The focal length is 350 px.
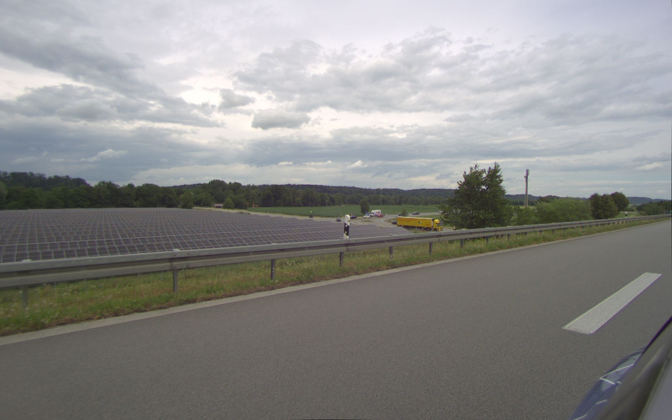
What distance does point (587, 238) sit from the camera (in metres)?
16.6

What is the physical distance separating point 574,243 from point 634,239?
4073 millimetres

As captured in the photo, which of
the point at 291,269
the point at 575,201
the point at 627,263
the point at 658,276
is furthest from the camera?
the point at 291,269

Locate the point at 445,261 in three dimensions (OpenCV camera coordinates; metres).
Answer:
(3.05, 1.44, 9.33)

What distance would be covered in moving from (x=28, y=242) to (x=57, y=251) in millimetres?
18087

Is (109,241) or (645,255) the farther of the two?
(109,241)

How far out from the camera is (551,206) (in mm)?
37379

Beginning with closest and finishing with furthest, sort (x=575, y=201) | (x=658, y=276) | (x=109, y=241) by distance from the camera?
(x=658, y=276), (x=575, y=201), (x=109, y=241)

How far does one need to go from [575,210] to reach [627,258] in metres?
31.3

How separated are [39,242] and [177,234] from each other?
20.5m

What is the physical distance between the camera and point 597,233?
771 inches

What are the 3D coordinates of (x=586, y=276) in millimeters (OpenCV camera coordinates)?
(5548, 1470, 7566)

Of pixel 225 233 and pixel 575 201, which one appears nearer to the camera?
pixel 575 201

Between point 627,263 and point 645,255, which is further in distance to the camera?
point 645,255

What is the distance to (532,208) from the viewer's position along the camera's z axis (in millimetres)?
44629

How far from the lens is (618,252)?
11606 mm

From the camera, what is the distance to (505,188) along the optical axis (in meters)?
25.6

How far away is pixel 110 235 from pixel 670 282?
73613mm

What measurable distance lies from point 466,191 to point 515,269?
19.8 metres

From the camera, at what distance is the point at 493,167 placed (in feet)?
88.6

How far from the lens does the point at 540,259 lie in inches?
395

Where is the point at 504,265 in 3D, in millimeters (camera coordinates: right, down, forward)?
(4382, 1462, 8824)

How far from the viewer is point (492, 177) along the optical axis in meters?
29.2
